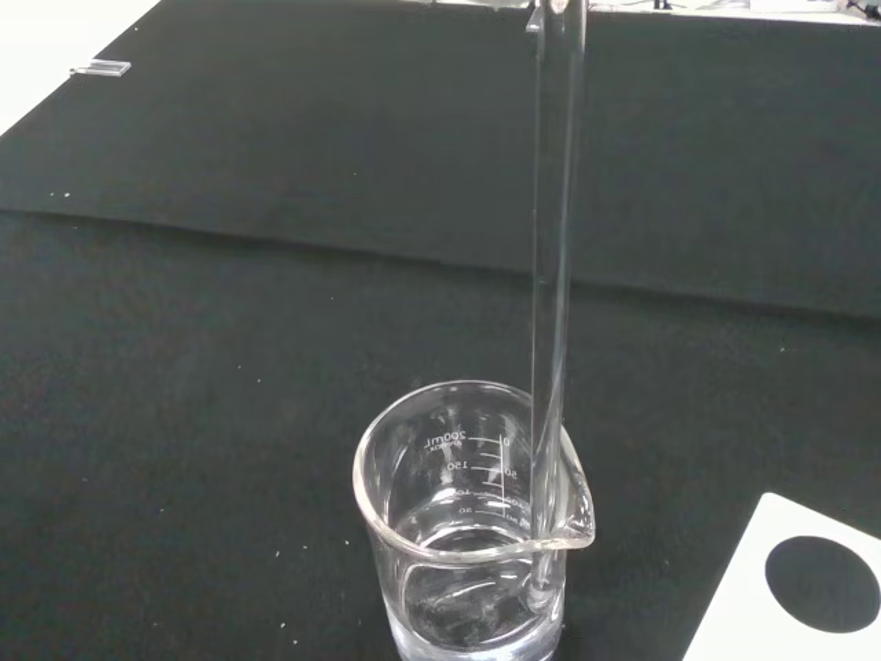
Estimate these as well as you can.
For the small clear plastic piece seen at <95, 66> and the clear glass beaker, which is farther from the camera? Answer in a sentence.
The small clear plastic piece is the more distant one.
